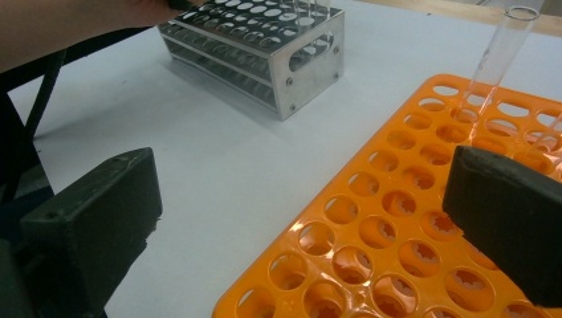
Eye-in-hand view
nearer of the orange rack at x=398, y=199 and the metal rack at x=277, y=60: orange rack
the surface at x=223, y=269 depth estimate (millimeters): 199
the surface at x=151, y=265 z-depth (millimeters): 210
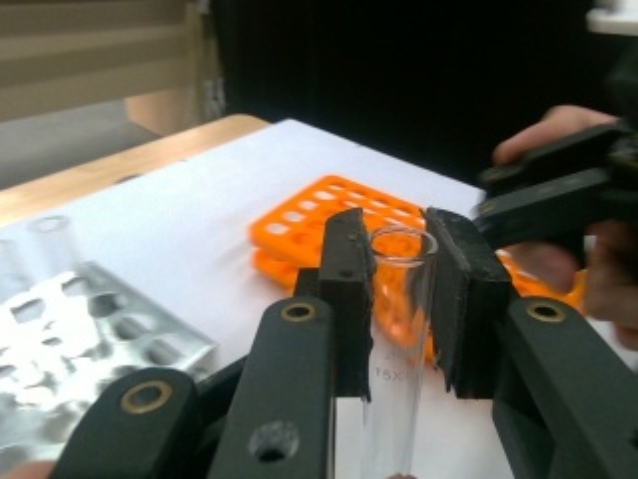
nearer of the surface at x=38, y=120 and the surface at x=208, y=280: surface at x=208, y=280
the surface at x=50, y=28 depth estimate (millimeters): 1394
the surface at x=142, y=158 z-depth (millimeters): 562
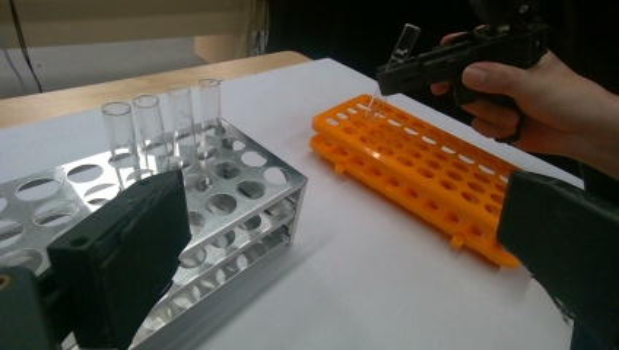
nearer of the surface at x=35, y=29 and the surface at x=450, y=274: surface at x=450, y=274
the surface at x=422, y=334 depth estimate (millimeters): 230
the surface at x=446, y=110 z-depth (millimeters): 1135
